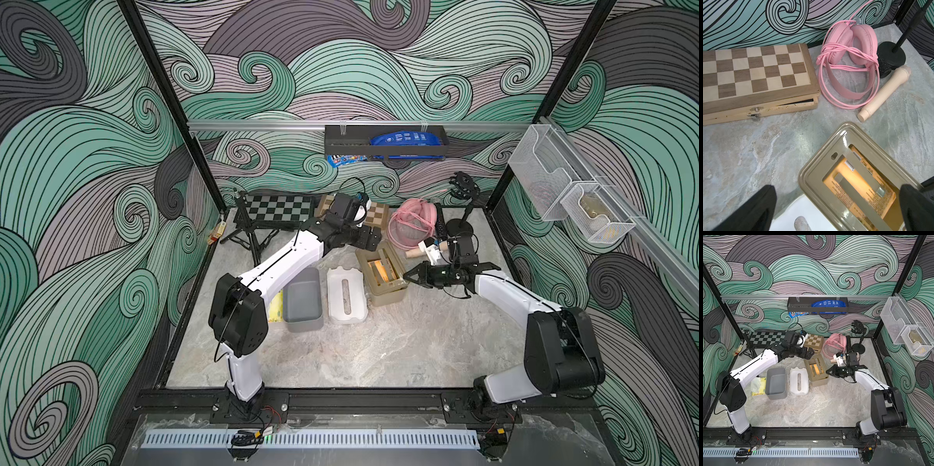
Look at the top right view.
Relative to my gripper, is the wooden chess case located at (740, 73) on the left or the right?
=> left
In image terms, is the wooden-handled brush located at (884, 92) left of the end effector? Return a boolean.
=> False
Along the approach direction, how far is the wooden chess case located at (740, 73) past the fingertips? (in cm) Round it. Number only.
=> 23
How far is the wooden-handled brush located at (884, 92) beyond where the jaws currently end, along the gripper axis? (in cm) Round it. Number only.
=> 30
